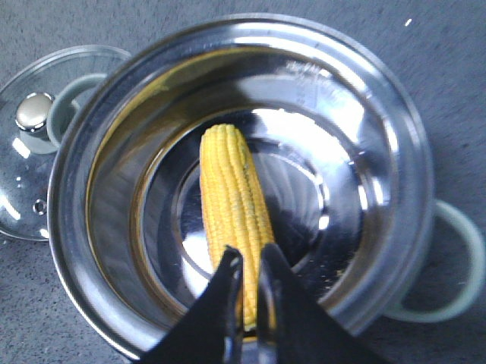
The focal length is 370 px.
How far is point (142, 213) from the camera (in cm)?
31.8
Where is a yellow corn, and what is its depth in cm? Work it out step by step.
Location: (231, 205)
Endpoints: (206, 231), (270, 220)
Size in pixels = √((270 − 206)² + (231 − 220)²) = 65 px
Actual size ≈ 4.7 cm
Distance from the camera = focal length × actual size ÷ size in pixels = 370 × 4.7 ÷ 65 = 26.8 cm
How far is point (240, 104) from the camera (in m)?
0.33
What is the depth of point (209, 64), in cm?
30.1
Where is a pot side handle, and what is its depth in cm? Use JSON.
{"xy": [456, 265], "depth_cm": 32.0}
